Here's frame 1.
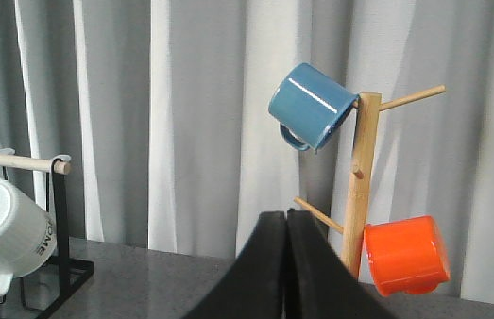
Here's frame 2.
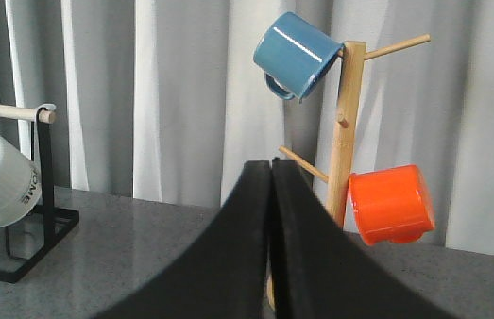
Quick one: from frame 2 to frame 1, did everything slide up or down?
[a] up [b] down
[b] down
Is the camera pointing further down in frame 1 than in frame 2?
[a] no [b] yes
[a] no
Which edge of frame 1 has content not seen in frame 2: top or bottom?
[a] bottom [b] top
[b] top
